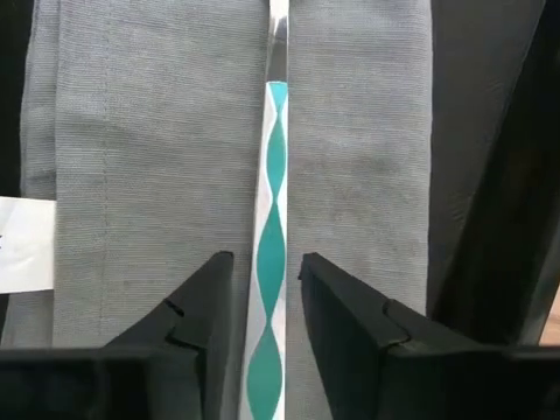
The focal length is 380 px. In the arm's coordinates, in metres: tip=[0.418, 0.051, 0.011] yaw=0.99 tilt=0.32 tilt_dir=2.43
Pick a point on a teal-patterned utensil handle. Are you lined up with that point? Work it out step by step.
Teal-patterned utensil handle: at (267, 252)
Spot straight below the gripper: (272, 269)
Gap right in the picture ≈ -0.002 m
Gap up in the picture ≈ 0.006 m
Picture right, in the arm's axes = (cos(yaw), sin(yaw)) = (cos(0.99), sin(0.99)) = (0.549, 0.836)
Picture up, in the arm's axes = (-sin(yaw), cos(yaw)) = (-0.836, 0.549)
Move = gap right * picture right + gap up * picture up = -0.002 * (0.549, 0.836) + 0.006 * (-0.836, 0.549) = (-0.006, 0.002) m
Target = tip + move = (0.418, 0.051) + (-0.006, 0.002) = (0.412, 0.053) m
Distance to move = sqrt((-0.006)^2 + 0.002^2) = 0.006 m
Lined up (within 0.02 m)? 0.006 < 0.02, so yes
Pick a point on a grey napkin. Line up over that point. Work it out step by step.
Grey napkin: at (153, 152)
Spot straight below the gripper: (272, 269)
Gap right in the picture ≈ -0.035 m
Gap up in the picture ≈ 0.035 m
Picture right, in the arm's axes = (cos(yaw), sin(yaw)) = (cos(0.99), sin(0.99)) = (0.549, 0.836)
Picture up, in the arm's axes = (-sin(yaw), cos(yaw)) = (-0.836, 0.549)
Move = gap right * picture right + gap up * picture up = -0.035 * (0.549, 0.836) + 0.035 * (-0.836, 0.549) = (-0.048, -0.010) m
Target = tip + move = (0.418, 0.051) + (-0.048, -0.010) = (0.370, 0.041) m
Distance to move = sqrt((-0.048)^2 + (-0.010)^2) = 0.049 m
Lined up before moving (within 0.02 m)? 0.049 >= 0.02, so no
